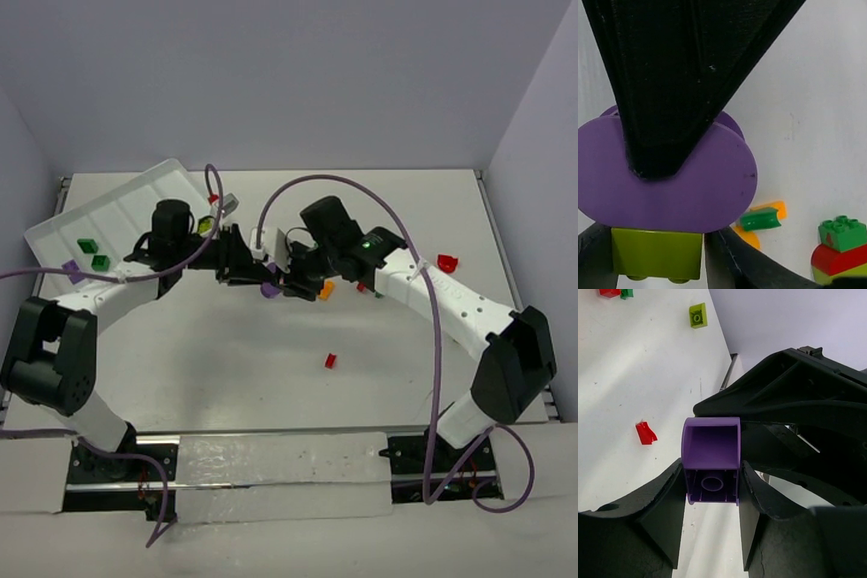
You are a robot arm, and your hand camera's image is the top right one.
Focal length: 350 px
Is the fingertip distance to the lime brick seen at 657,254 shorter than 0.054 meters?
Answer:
yep
